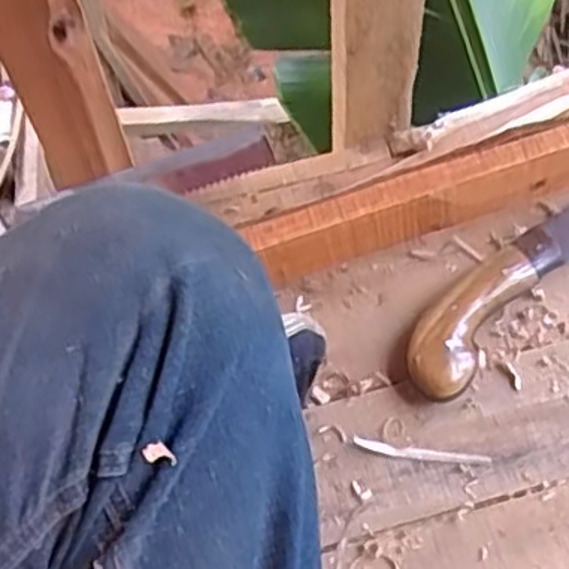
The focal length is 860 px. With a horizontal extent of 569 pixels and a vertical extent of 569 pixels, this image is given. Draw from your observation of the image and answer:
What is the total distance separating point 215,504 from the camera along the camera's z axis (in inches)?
13.25

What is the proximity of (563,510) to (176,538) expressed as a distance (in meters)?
0.293

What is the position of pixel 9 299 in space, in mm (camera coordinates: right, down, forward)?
(-103, 6, 332)

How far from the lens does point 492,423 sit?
54.8 cm

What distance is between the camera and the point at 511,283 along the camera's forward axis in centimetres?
57.1

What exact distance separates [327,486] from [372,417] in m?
0.054

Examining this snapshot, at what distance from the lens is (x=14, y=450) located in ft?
1.038

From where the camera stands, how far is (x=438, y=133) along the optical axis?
62.8 centimetres

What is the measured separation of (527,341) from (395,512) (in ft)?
0.489

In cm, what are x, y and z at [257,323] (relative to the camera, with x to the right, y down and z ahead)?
(-1.1, 1.6, 35.5)

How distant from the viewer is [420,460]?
54.1cm

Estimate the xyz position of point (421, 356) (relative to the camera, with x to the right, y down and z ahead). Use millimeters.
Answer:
(88, 46, 545)

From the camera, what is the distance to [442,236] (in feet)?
2.002

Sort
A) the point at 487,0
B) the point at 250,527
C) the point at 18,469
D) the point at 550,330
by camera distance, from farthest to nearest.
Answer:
1. the point at 487,0
2. the point at 550,330
3. the point at 250,527
4. the point at 18,469

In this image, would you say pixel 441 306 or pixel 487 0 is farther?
pixel 487 0

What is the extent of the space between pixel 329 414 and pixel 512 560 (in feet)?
0.484

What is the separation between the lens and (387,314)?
23.35 inches

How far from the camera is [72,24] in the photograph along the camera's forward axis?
1.680 feet

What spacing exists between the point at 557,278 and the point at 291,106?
674 millimetres

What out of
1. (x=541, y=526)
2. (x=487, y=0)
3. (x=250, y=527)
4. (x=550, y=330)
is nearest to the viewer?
(x=250, y=527)

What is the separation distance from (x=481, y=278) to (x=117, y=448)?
1.081ft

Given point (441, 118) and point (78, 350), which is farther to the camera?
point (441, 118)

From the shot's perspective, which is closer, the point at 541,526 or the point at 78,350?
the point at 78,350
